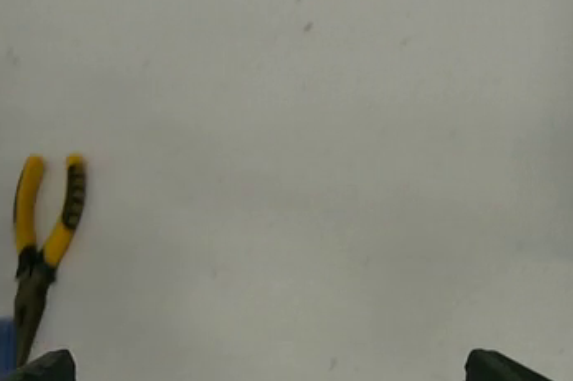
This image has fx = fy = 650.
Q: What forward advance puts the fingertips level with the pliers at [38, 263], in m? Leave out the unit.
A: 0.233
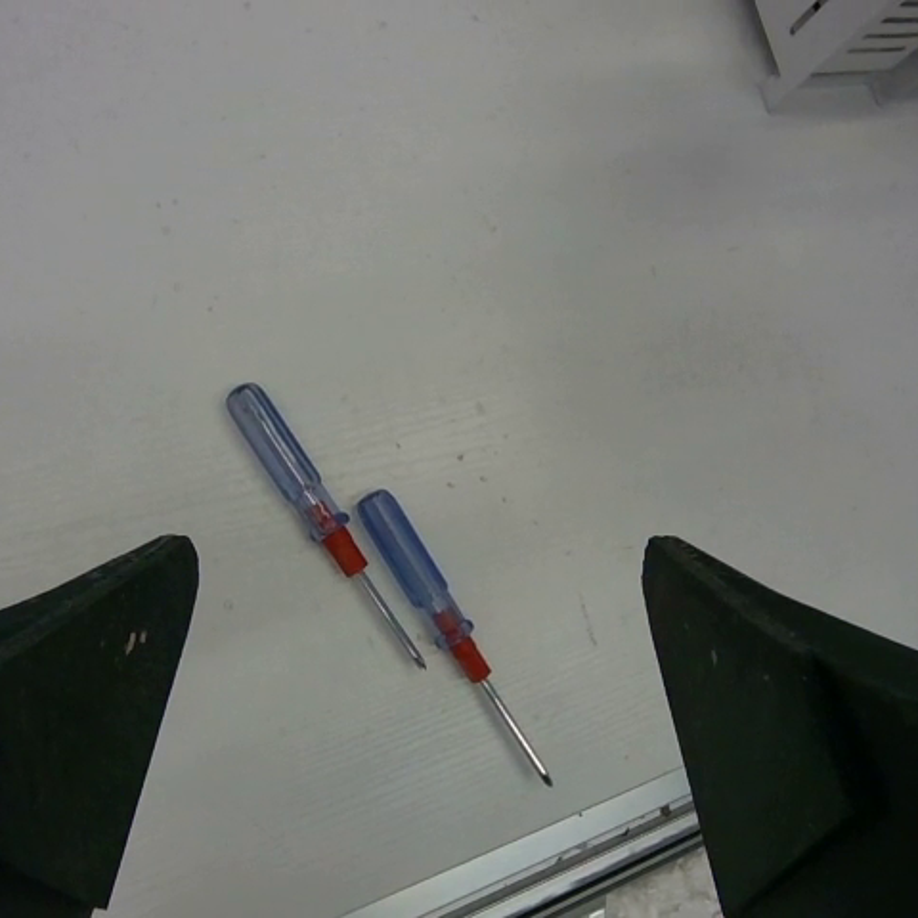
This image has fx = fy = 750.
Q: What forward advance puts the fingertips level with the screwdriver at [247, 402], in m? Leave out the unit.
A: 0.160
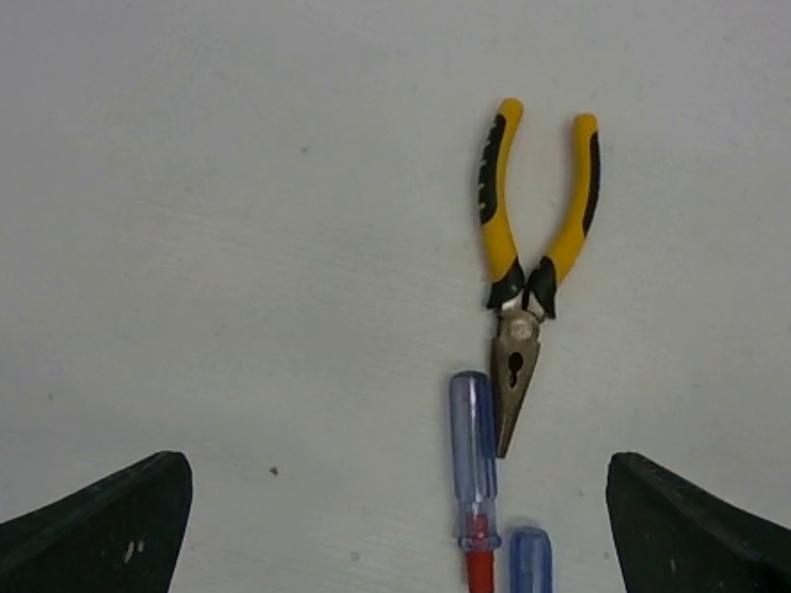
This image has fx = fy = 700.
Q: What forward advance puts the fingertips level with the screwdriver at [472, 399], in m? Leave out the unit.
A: 0.113
